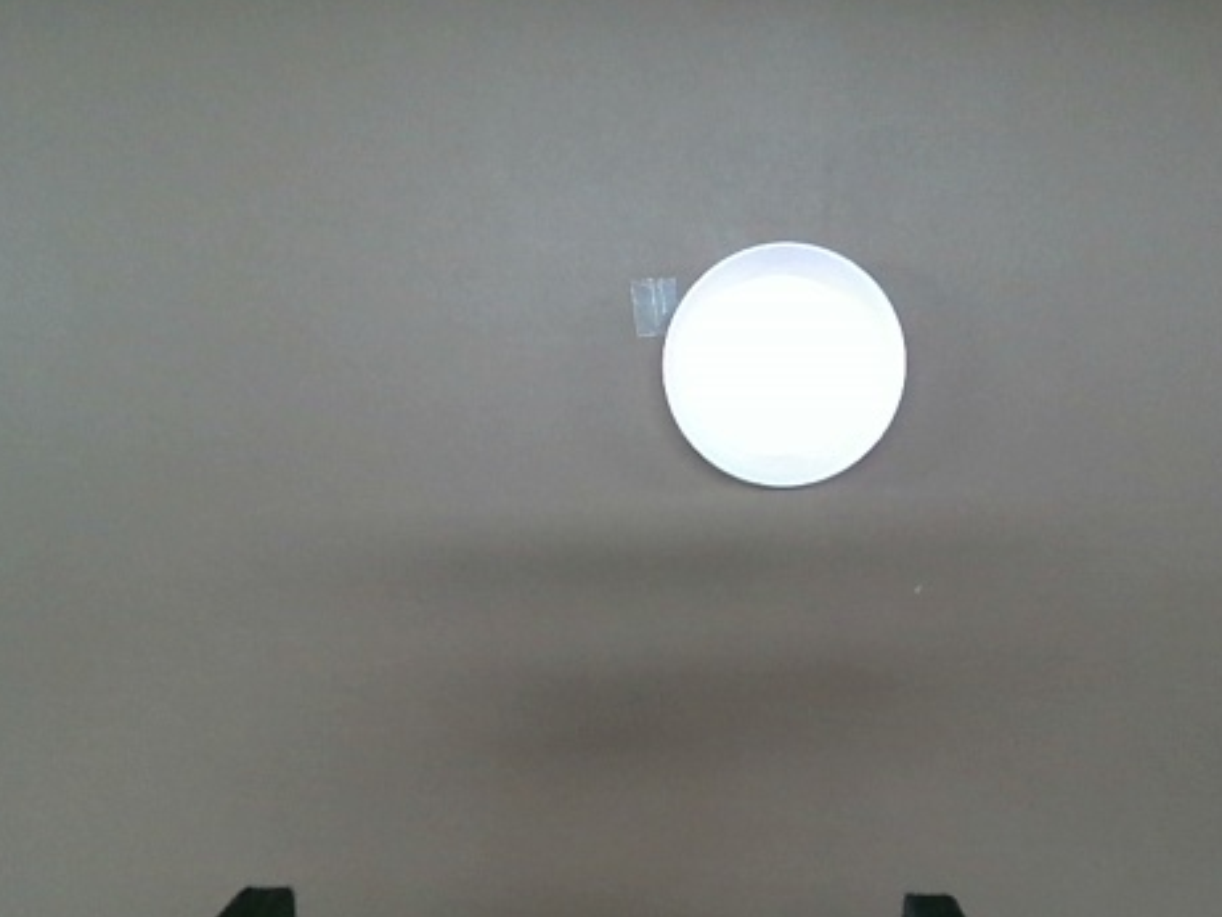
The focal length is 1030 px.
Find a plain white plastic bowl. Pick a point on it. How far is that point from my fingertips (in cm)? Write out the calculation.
Where the fingertips would meet: pixel (603, 914), depth ≈ 16.4 cm
Plain white plastic bowl: pixel (785, 353), depth ≈ 54.2 cm
Ahead = object depth - fingertip depth = 54.2 - 16.4 = 37.8 cm
Right of the fingertips ≈ 7.2 cm
Down from the fingertips ≈ -15.3 cm
Total distance = √(ahead² + right² + down²) = √(37.8² + 7.2² + (-15.3)²) = 41.4 cm
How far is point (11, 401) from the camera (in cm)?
56.5
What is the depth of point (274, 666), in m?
0.584
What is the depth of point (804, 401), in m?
0.543
